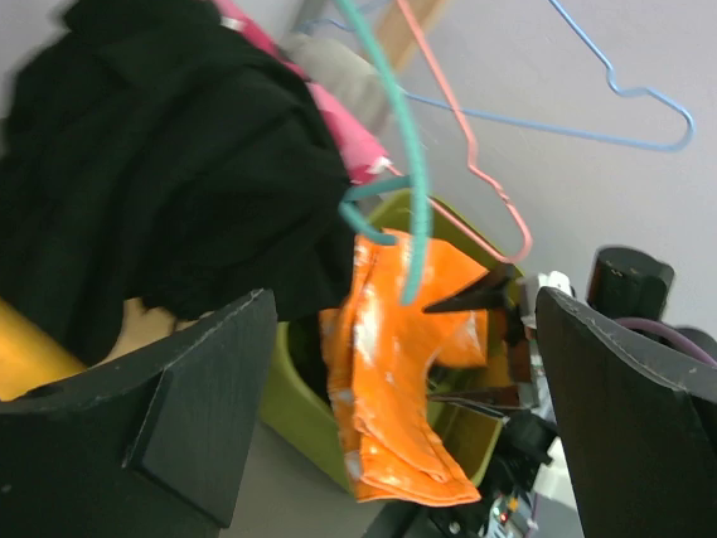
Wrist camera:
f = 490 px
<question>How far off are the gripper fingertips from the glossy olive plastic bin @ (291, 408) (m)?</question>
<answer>approximately 0.409 metres</answer>
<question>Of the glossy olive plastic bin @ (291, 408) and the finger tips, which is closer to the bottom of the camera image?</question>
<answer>the glossy olive plastic bin @ (291, 408)</answer>
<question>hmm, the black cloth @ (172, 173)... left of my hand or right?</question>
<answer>left</answer>
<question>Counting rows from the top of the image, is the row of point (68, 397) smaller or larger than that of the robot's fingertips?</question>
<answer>larger</answer>
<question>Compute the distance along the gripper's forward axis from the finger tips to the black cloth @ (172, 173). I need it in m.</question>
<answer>approximately 0.121 metres</answer>
